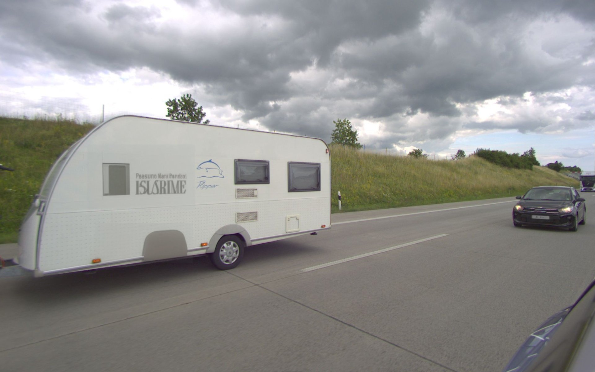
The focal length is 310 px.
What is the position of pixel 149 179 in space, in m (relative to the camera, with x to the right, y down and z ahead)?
(-2.11, -0.04, 4.53)

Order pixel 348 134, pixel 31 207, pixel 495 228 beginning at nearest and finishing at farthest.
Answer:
pixel 31 207
pixel 495 228
pixel 348 134

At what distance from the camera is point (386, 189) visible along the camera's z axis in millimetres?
27462

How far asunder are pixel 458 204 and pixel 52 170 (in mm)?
23682

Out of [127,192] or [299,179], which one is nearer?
[127,192]

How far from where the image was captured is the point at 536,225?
10.9m

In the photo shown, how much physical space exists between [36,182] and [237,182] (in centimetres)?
282

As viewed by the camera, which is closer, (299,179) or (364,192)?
(299,179)

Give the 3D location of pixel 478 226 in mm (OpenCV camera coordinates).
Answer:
(6502, 1482, 10810)

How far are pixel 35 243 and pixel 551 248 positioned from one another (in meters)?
9.82

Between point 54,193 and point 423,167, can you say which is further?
point 423,167

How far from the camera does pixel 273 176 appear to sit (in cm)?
610

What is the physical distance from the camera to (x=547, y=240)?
8.16 metres

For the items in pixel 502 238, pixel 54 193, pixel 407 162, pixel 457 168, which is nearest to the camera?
pixel 54 193

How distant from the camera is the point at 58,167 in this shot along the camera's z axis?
14.3 feet

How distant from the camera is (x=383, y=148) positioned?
4145 cm

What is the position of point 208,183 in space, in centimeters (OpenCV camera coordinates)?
(-144, 2, 519)

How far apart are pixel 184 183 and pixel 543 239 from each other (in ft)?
30.4

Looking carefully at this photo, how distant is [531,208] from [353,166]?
814 inches

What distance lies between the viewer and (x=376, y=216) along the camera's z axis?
46.4 feet

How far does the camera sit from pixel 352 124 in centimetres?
4643

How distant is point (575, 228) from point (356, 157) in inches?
982

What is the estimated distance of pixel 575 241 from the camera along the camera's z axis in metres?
8.07
